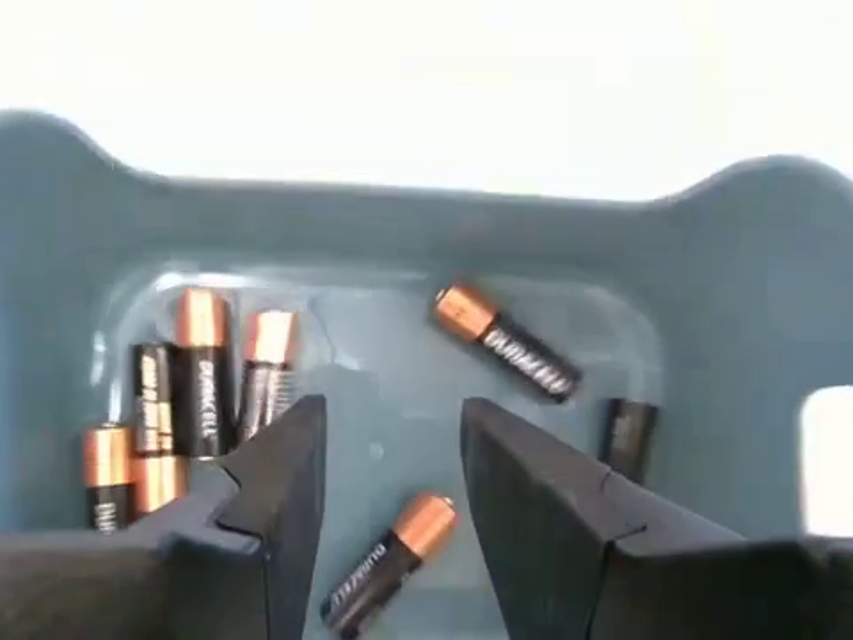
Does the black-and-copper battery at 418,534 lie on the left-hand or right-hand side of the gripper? right
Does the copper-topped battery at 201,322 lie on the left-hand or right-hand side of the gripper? left
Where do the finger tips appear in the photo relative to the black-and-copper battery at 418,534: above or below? above
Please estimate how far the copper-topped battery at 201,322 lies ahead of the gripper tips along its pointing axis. 2.5 in
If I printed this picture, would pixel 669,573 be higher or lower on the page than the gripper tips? lower
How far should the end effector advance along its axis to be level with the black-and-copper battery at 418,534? 1.6 in
